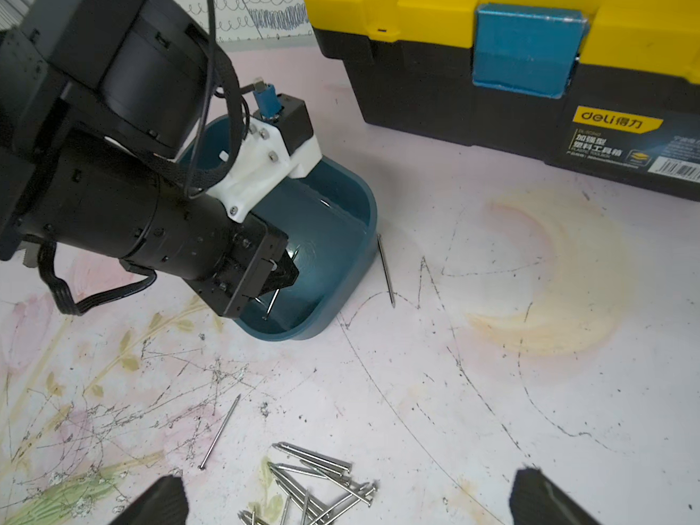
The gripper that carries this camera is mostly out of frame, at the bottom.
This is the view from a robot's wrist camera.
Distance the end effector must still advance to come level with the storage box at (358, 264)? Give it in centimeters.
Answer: 22.4 cm
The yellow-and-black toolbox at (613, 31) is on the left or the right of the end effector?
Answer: Right
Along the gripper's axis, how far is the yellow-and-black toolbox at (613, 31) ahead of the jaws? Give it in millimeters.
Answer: 180 mm
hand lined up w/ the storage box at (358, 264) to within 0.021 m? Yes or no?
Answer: No
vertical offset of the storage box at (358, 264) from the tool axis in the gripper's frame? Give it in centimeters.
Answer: 3.3 cm down
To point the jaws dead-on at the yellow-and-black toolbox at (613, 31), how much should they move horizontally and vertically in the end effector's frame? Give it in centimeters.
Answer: 15.1 cm right / 11.9 cm up
